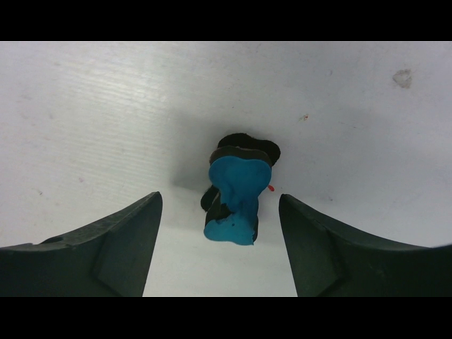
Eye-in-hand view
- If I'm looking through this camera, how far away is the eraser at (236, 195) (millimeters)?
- About 138 mm
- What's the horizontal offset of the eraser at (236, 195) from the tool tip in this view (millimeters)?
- Right 11 mm
